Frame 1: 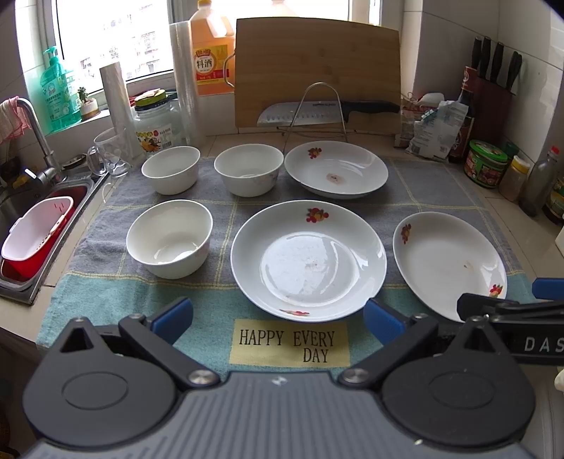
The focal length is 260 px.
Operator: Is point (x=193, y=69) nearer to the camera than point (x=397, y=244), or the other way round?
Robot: point (x=397, y=244)
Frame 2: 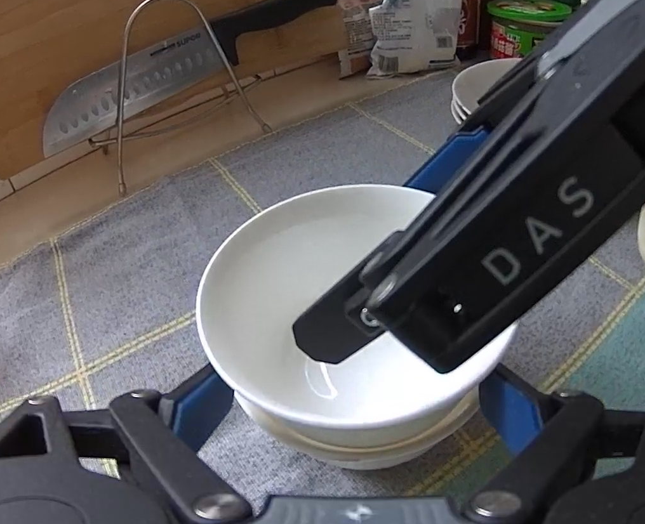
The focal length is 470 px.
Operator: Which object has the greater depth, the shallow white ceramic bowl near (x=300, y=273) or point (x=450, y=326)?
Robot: shallow white ceramic bowl near (x=300, y=273)
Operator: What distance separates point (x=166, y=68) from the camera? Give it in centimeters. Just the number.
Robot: 36.6
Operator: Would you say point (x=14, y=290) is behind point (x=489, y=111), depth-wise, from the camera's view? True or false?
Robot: true
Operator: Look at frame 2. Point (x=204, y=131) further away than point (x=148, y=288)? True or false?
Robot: true
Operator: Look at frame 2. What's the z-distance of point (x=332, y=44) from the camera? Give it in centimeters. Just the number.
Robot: 44.3
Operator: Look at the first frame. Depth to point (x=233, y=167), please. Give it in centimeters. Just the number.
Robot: 44.0
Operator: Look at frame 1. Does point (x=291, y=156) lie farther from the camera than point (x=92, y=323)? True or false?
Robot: true
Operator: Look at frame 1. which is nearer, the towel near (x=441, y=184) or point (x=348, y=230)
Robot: point (x=348, y=230)
